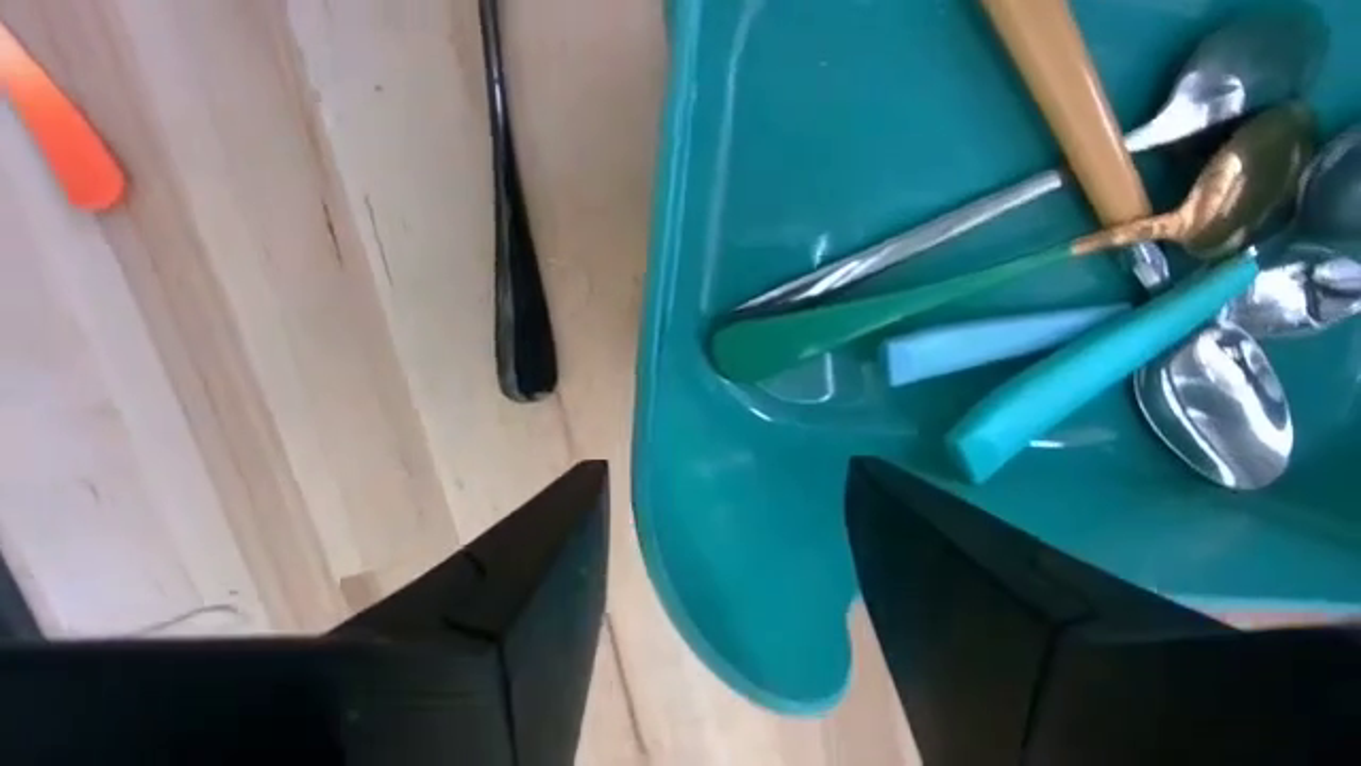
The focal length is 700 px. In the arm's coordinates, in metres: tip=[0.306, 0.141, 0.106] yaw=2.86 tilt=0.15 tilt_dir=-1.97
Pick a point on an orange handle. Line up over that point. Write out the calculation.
Orange handle: pixel (1074, 84)
Spot straight below the gripper: (706, 368)
Gap right in the picture ≈ 0.105 m
Gap up in the picture ≈ 0.082 m
Picture right, in the arm's axes = (cos(yaw), sin(yaw)) = (cos(2.86), sin(2.86)) = (-0.961, 0.278)
Picture up, in the arm's axes = (-sin(yaw), cos(yaw)) = (-0.278, -0.961)
Move = gap right × picture right + gap up × picture up = 0.105 × (-0.961, 0.278) + 0.082 × (-0.278, -0.961) = (-0.124, -0.050) m
Goal = tip + move = (0.306, 0.141) + (-0.124, -0.050) = (0.182, 0.091) m
Length of the move = √((-0.124)² + (-0.050)²) = 0.134 m
Lined up to begin with (within 0.02 m)? 0.134 ≥ 0.02, so no
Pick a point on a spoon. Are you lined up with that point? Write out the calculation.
Spoon: pixel (762, 343)
Spot straight below the gripper: (706, 368)
Gap right in the picture ≈ 0.017 m
Gap up in the picture ≈ 0.008 m
Picture right, in the arm's axes = (cos(yaw), sin(yaw)) = (cos(2.86), sin(2.86)) = (-0.961, 0.278)
Picture up, in the arm's axes = (-sin(yaw), cos(yaw)) = (-0.278, -0.961)
Move = gap right × picture right + gap up × picture up = 0.017 × (-0.961, 0.278) + 0.008 × (-0.278, -0.961) = (-0.019, -0.003) m
Goal = tip + move = (0.306, 0.141) + (-0.019, -0.003) = (0.287, 0.138) m
Length of the move = √((-0.019)² + (-0.003)²) = 0.019 m
Lined up (within 0.02 m)? 0.019 < 0.02, so yes
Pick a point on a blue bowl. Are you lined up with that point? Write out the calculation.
Blue bowl: pixel (853, 118)
Spot straight below the gripper: (706, 368)
Gap right in the picture ≈ 0.044 m
Gap up in the picture ≈ 0.073 m
Picture right, in the arm's axes = (cos(yaw), sin(yaw)) = (cos(2.86), sin(2.86)) = (-0.961, 0.278)
Picture up, in the arm's axes = (-sin(yaw), cos(yaw)) = (-0.278, -0.961)
Move = gap right × picture right + gap up × picture up = 0.044 × (-0.961, 0.278) + 0.073 × (-0.278, -0.961) = (-0.063, -0.058) m
Goal = tip + move = (0.306, 0.141) + (-0.063, -0.058) = (0.243, 0.083) m
Length of the move = √((-0.063)² + (-0.058)²) = 0.086 m
Lined up (within 0.02 m)? 0.086 ≥ 0.02, so no
